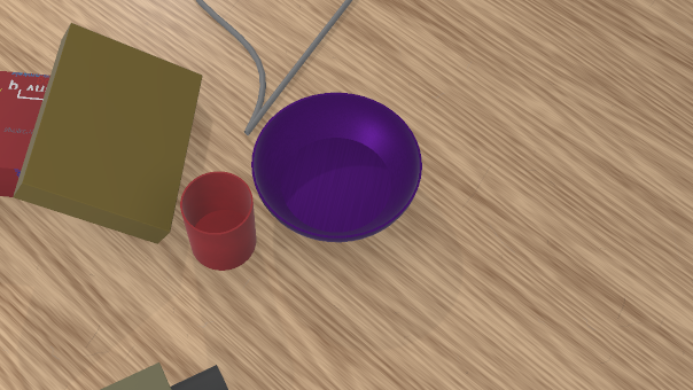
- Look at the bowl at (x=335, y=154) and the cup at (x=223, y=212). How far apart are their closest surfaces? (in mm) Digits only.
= 7
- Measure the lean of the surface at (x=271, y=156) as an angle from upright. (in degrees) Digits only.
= 38
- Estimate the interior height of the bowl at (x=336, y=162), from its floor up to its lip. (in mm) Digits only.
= 31
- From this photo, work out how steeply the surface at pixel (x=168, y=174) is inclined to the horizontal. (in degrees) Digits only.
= 29
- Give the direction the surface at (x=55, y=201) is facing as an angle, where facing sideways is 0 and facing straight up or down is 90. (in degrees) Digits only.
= 0
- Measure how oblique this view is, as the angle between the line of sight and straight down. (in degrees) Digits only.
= 30
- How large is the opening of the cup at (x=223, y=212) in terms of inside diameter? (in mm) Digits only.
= 47
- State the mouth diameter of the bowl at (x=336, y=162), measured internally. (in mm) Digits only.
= 120
